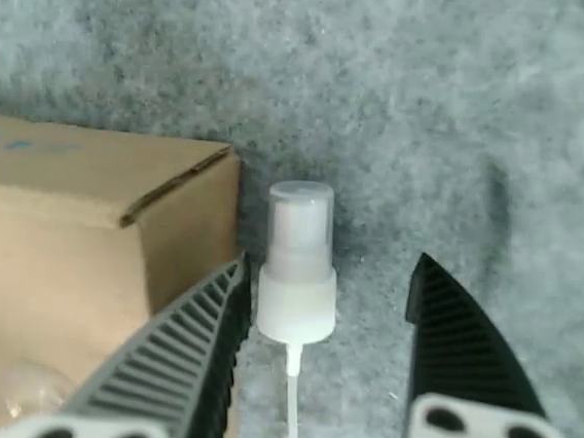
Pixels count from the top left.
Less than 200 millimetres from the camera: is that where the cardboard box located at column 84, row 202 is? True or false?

True

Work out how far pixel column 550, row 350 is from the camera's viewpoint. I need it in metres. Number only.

0.14

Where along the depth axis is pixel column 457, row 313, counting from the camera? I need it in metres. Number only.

0.10

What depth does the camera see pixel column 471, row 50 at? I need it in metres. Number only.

0.12

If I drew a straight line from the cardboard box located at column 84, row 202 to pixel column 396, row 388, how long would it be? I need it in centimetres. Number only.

11

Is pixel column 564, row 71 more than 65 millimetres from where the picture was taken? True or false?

True

